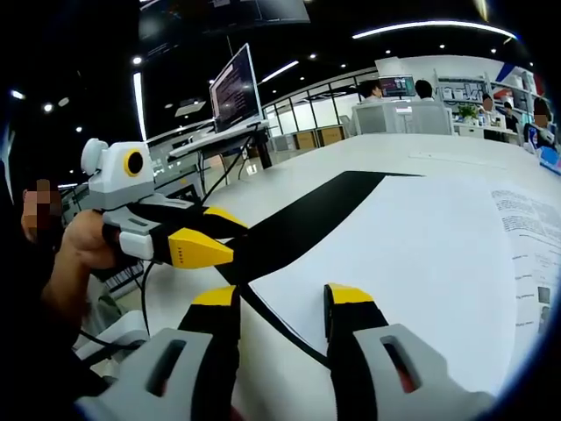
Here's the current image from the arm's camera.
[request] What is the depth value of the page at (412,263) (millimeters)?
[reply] ~112 mm
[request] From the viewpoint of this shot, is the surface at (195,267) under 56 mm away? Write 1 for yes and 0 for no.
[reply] 0
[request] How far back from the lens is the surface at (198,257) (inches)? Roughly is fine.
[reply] ~5 in
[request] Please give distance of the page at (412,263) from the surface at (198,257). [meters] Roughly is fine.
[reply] ~0.16 m
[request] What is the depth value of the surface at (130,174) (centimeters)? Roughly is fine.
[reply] ~13 cm
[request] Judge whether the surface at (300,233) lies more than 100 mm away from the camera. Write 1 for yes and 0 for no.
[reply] 1
